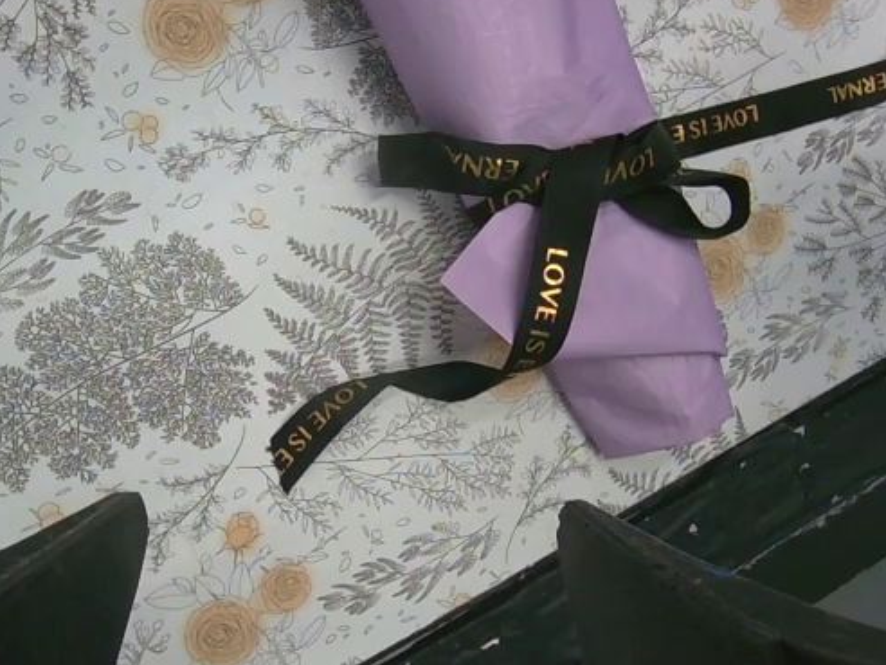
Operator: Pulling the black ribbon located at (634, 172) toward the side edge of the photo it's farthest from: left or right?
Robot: left
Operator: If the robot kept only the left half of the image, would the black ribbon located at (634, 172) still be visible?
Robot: no
